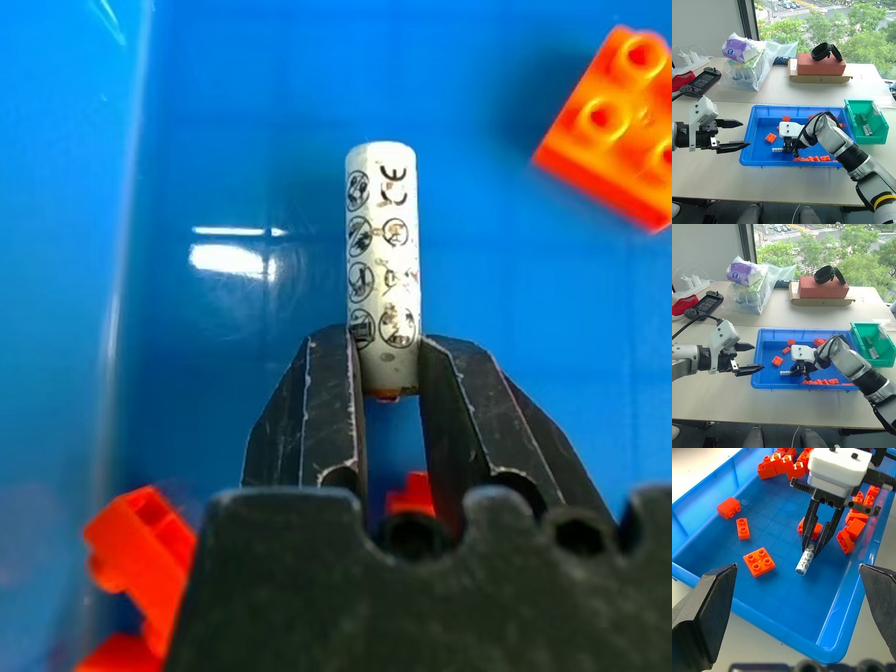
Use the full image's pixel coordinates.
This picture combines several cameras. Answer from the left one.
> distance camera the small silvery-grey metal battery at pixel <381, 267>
0.110 metres
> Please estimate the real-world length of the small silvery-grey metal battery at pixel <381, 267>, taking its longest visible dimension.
0.052 metres
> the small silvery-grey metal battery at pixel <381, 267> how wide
0.014 metres
